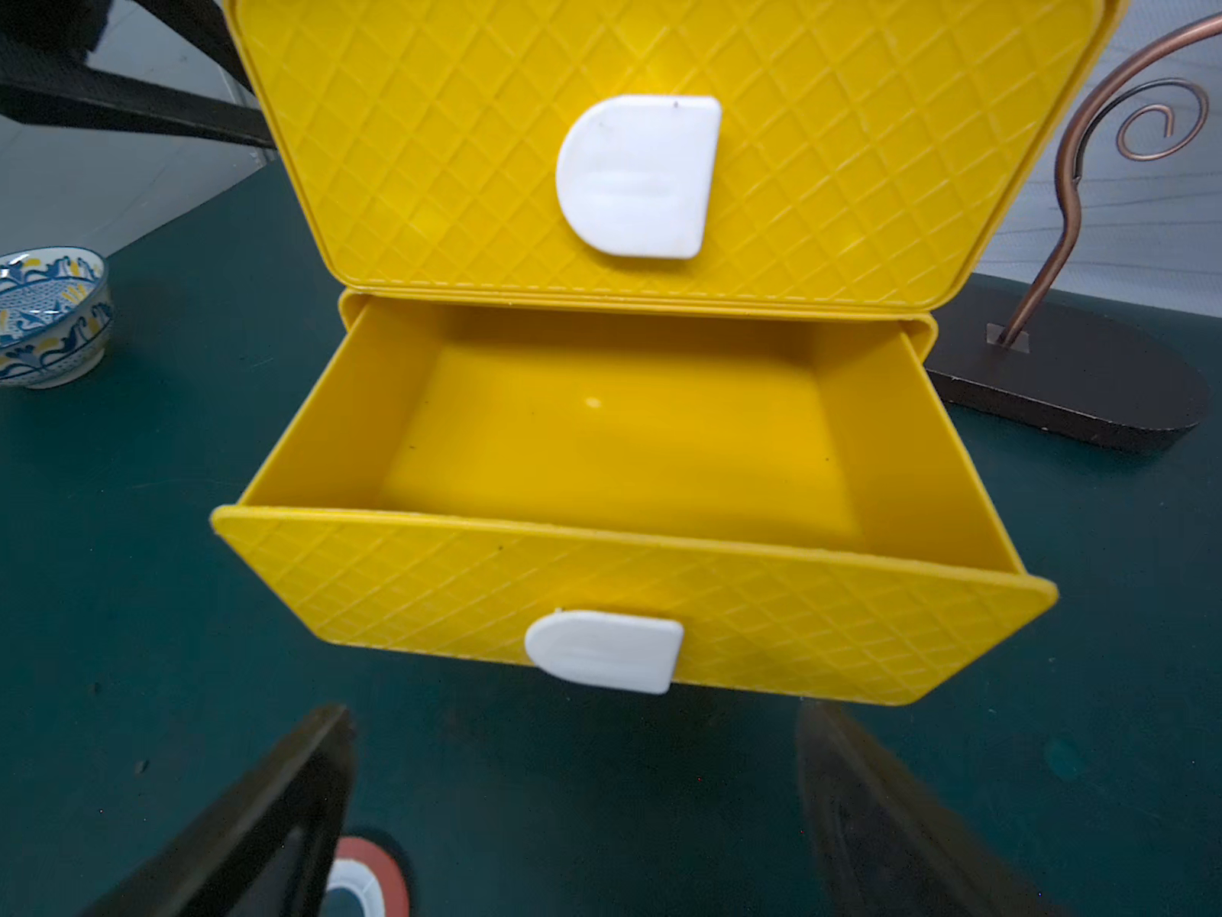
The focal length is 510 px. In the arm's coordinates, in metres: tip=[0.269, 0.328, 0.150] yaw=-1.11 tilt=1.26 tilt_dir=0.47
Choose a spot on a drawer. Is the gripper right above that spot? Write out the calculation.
Drawer: at (723, 475)
Spot straight below the gripper: (572, 875)
Gap right in the image ~ 0.062 m
Gap up in the image ~ 0.107 m
Image right, in the arm's axes = (cos(yaw), sin(yaw)) = (cos(-1.11), sin(-1.11)) = (0.445, -0.896)
Image up, in the arm's axes = (-sin(yaw), cos(yaw)) = (0.896, 0.445)
Move = gap right * image right + gap up * image up = 0.062 * (0.445, -0.896) + 0.107 * (0.896, 0.445) = (0.123, -0.008) m
Target = tip + move = (0.269, 0.328) + (0.123, -0.008) = (0.392, 0.320) m
Length of the move = sqrt(0.123**2 + (-0.008)**2) = 0.123 m
Lined up (within 0.02 m)? 0.123 >= 0.02, so no
